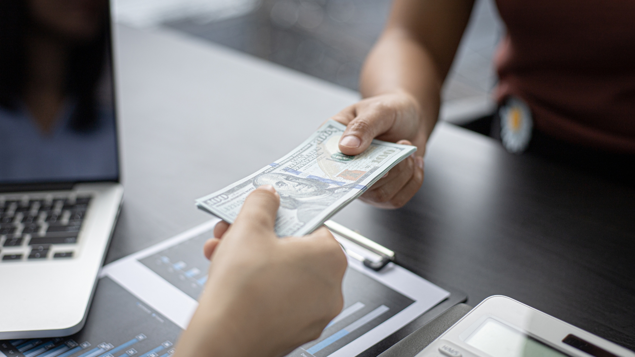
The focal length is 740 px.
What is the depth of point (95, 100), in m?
0.624
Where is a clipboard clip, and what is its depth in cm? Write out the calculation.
Position in the image: (360, 246)
Opposite edges: (324, 223), (387, 263)
Size in the image = sqrt((387 - 324)**2 + (263 - 223)**2) = 75 px
True size ~ 6.0 cm
Depth = focal length * true size / size in the image = 740 * 6.0 / 75 = 59.2 cm
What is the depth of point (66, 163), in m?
0.629
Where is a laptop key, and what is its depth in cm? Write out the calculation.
Position in the image: (53, 240)
Opposite edges: (28, 242), (77, 239)
Size in the image = sqrt((77 - 28)**2 + (242 - 239)**2) = 49 px
True size ~ 3.7 cm
Depth = focal length * true size / size in the image = 740 * 3.7 / 49 = 55.9 cm
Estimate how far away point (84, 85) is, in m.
0.616
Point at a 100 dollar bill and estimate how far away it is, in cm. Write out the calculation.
Position in the image: (310, 181)
Opposite edges: (200, 208), (415, 146)
Size in the image = sqrt((415 - 200)**2 + (208 - 146)**2) = 224 px
True size ~ 16.4 cm
Depth = focal length * true size / size in the image = 740 * 16.4 / 224 = 54.2 cm
